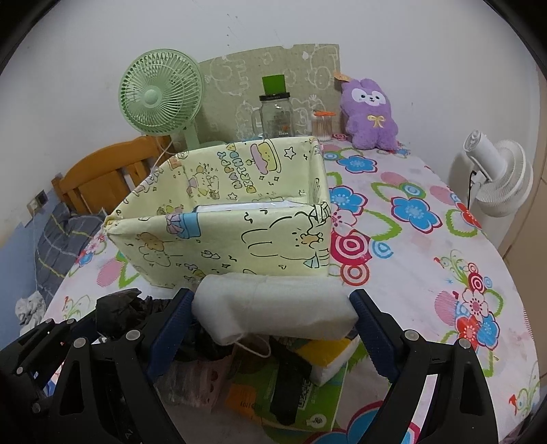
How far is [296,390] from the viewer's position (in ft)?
0.347

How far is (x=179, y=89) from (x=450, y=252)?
53.5cm

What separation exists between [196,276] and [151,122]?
401 mm

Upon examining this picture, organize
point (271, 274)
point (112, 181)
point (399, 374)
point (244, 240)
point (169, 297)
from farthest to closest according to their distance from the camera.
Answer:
point (112, 181), point (169, 297), point (271, 274), point (244, 240), point (399, 374)

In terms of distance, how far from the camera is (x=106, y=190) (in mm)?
733

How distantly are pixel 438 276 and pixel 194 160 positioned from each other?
12.89 inches

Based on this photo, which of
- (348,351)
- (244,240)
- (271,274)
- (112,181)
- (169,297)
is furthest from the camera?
(112,181)

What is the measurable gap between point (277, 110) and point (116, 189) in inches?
30.35

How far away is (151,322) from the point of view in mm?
77

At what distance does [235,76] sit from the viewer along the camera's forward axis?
0.473 metres

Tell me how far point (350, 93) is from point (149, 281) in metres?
0.569

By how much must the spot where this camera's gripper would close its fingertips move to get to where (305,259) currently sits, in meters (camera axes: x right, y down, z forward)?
(0.023, -0.018, 0.020)

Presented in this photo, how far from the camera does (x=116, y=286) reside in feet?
0.727

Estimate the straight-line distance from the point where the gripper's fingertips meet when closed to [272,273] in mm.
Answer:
37

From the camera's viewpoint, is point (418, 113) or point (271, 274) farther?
point (418, 113)

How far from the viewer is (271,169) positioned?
25.7cm

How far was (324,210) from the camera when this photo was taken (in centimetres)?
12.0

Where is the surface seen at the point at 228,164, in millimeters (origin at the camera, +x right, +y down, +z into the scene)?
(-55, -90, 258)

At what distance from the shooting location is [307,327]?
10.0 centimetres

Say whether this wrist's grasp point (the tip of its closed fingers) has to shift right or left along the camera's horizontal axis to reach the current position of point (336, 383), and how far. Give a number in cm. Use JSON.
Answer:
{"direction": "right", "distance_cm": 4.0}

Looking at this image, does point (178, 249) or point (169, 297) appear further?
point (169, 297)

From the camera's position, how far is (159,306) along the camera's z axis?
120 millimetres

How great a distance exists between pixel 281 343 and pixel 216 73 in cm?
66.2

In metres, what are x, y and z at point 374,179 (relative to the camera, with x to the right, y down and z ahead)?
(0.176, -0.093, 0.324)

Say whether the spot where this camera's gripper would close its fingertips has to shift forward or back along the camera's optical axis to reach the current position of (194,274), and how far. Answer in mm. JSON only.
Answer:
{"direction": "forward", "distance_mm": 48}

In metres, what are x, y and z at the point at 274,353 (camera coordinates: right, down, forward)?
(0.001, 0.080, 0.124)

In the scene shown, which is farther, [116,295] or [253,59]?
[253,59]
